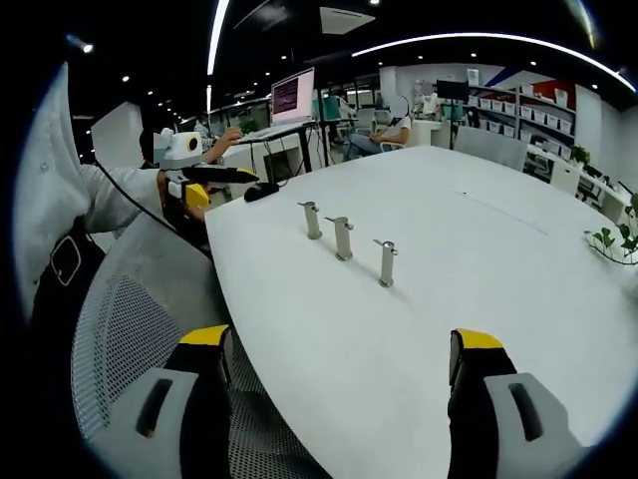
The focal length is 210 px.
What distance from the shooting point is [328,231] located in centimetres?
39.3

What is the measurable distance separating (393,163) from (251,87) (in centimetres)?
552.4

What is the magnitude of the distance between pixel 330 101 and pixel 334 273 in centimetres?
193.6

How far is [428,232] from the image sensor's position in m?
0.354

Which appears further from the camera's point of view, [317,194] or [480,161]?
[480,161]

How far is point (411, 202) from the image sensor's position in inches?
18.12

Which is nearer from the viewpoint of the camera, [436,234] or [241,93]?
[436,234]

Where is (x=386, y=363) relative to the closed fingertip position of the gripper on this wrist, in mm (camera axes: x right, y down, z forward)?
(50, 60, 53)

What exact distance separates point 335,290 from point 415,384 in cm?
15.5

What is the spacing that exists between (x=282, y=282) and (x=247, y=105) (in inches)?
230.38

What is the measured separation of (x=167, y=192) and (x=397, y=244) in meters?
0.398

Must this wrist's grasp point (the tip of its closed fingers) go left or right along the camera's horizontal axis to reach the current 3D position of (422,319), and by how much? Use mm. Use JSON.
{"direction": "right", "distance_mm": 100}

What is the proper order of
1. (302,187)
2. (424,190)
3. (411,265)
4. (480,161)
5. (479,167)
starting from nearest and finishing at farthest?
(411,265) < (424,190) < (302,187) < (479,167) < (480,161)

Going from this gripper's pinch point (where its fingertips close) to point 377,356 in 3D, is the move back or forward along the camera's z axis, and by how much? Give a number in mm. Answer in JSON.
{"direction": "forward", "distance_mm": 62}

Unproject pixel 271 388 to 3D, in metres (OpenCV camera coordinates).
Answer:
(-0.060, 0.146, 0.165)

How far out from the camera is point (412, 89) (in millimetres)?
4336

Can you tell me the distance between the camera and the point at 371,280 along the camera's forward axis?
277 mm

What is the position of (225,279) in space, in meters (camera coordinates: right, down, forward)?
(-0.171, 0.062, 0.306)

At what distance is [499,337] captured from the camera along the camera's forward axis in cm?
16.6

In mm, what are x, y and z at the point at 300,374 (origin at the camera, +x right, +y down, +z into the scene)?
(-31, 133, 178)

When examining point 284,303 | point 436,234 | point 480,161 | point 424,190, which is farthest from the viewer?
point 480,161

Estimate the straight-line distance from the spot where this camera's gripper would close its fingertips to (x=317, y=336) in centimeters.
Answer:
10.2

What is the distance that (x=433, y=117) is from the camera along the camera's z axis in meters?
3.687

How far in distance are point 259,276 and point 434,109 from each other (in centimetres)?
499.0

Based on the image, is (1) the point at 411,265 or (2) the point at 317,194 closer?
(1) the point at 411,265

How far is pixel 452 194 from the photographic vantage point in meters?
0.482

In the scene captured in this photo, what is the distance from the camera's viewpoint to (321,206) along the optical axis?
0.486m
